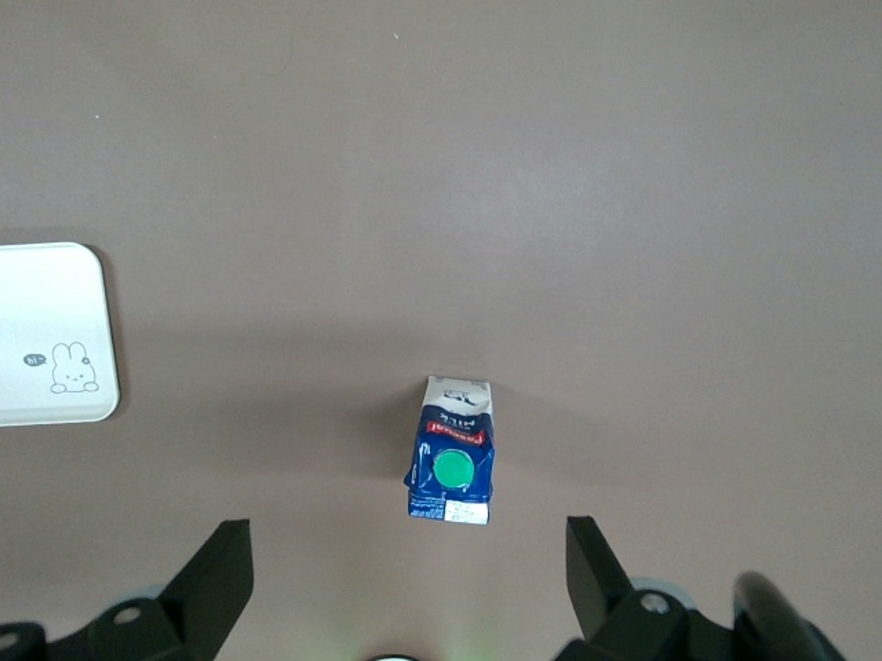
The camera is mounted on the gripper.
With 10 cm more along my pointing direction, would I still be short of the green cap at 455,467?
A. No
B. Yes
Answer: B
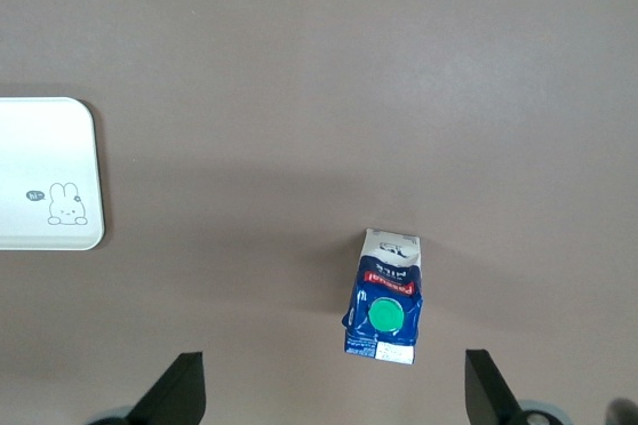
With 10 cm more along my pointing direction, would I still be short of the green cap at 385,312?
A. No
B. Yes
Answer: B
